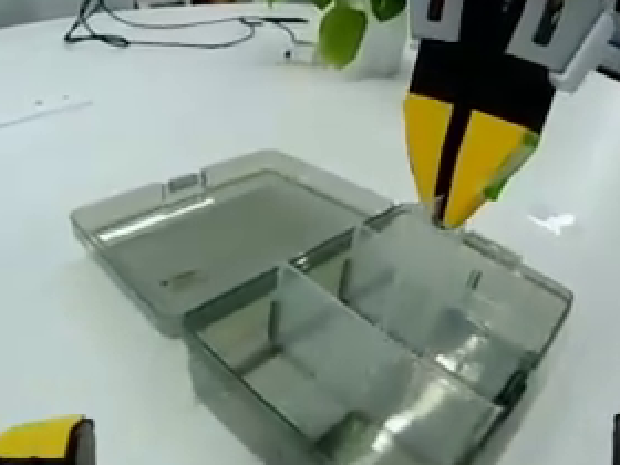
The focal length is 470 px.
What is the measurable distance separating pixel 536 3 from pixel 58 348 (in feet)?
0.83

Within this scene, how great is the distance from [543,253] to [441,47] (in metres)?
0.24

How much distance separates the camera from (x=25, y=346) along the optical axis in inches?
7.82

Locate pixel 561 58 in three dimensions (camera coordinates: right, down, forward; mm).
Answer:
(80, -56, 127)

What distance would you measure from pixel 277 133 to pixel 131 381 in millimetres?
309

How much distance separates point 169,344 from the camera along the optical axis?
0.22 metres

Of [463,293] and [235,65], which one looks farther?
[235,65]

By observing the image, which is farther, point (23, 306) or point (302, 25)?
point (302, 25)

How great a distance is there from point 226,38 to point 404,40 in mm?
322

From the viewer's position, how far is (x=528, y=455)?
186mm

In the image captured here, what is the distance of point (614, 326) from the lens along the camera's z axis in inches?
10.62

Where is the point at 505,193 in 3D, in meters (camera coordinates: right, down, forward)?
(0.187, -0.037, 0.418)

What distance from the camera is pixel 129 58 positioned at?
0.63 meters

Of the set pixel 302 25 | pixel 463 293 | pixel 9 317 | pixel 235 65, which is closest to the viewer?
pixel 9 317

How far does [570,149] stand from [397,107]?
0.25 meters

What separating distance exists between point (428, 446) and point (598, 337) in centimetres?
15.6

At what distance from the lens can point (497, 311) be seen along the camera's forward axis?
0.25 m

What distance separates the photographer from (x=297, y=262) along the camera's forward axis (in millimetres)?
222

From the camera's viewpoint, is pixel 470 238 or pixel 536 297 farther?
pixel 470 238

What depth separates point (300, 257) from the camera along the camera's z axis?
0.22m

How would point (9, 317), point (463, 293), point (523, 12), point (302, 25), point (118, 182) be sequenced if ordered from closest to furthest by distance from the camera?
point (523, 12) < point (9, 317) < point (463, 293) < point (118, 182) < point (302, 25)

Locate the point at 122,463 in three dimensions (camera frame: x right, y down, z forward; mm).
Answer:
(-77, 93, 162)

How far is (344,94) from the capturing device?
60.1 cm
